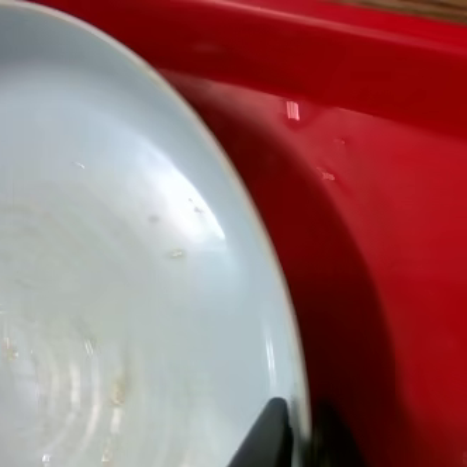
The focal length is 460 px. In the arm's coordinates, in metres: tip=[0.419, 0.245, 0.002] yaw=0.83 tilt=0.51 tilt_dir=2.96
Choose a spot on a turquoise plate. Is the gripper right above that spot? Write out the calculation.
Turquoise plate: at (66, 282)
Spot straight below the gripper: (309, 407)
Offset right in the picture: about -0.068 m
Offset up in the picture: about 0.027 m
Picture right, in the arm's axes = (cos(yaw), sin(yaw)) = (cos(0.83), sin(0.83)) = (0.675, 0.738)
Picture up, in the arm's axes = (-sin(yaw), cos(yaw)) = (-0.738, 0.675)
Move = offset right * picture right + offset up * picture up = -0.068 * (0.675, 0.738) + 0.027 * (-0.738, 0.675) = (-0.066, -0.032) m
Goal = tip + move = (0.419, 0.245) + (-0.066, -0.032) = (0.353, 0.213) m
Length of the move = sqrt((-0.066)^2 + (-0.032)^2) = 0.073 m
Lined up (within 0.02 m)? 0.073 >= 0.02, so no
